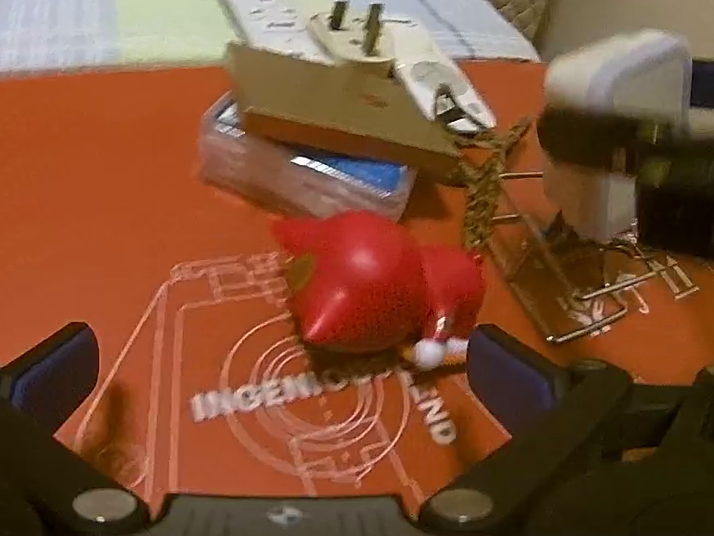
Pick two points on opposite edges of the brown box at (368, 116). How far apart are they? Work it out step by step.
True size ≈ 9.4 cm
Opposite edges: (233, 83), (450, 136)
Size in pixels = √((450 - 233)² + (136 - 83)²) = 223 px
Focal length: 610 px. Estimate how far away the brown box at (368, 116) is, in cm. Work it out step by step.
Depth = focal length · true size / size in pixels = 610 · 9.4 / 223 = 25.7 cm
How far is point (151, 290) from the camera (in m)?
0.205
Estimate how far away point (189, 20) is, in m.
0.344
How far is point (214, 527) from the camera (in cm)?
5.7
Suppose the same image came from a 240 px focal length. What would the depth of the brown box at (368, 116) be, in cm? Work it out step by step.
Depth = focal length · true size / size in pixels = 240 · 9.4 / 223 = 10.1 cm
